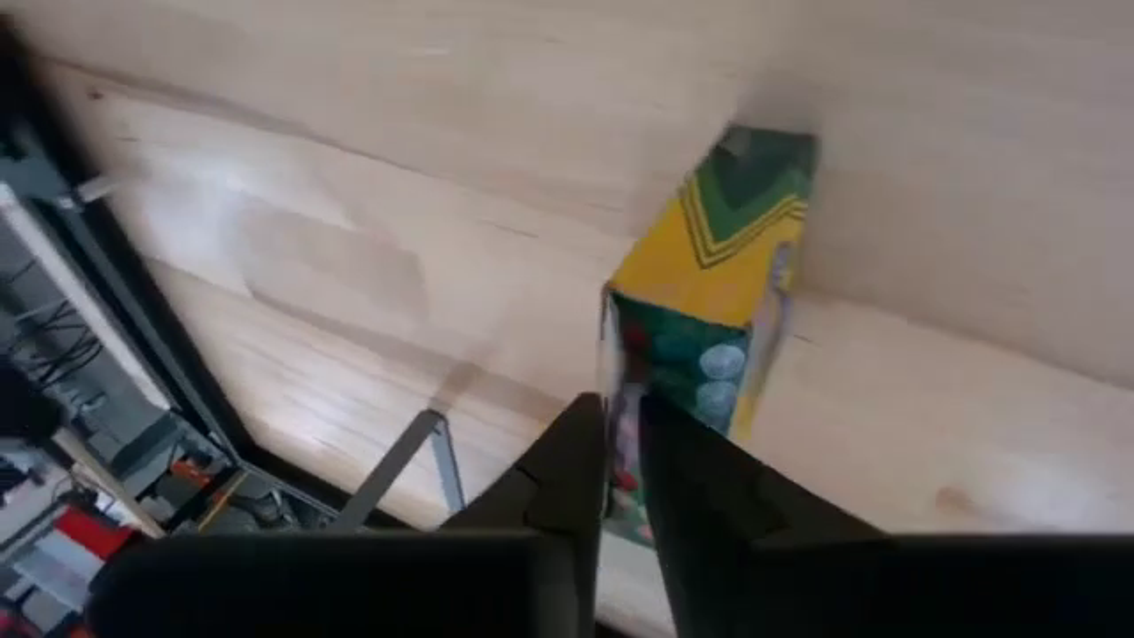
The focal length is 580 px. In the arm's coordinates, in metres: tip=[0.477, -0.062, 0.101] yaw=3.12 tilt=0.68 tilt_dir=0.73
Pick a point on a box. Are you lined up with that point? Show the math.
Box: at (699, 302)
Going straight down, the gripper lands at: (781, 174)
Gap right in the image ≈ 0.006 m, ignoring height (the point only appears left of the landing spot because of the viewpoint)
Gap up in the image ≈ 0.027 m, ignoring height (the point only appears below the landing spot because of the viewpoint)
Image right, in the arm's axes = (cos(yaw), sin(yaw)) = (cos(3.12), sin(3.12)) = (-1.000, 0.022)
Image up, in the arm's axes = (-sin(yaw), cos(yaw)) = (-0.022, -1.000)
Move = gap right × image right + gap up × image up = 0.006 × (-1.000, 0.022) + 0.027 × (-0.022, -1.000) = (-0.007, -0.027) m
New position = tip + move = (0.477, -0.062) + (-0.007, -0.027) = (0.470, -0.089) m
Length of the move = √((-0.007)² + (-0.027)²) = 0.028 m
Lined up (within 0.02 m)? 0.028 ≥ 0.02, so no
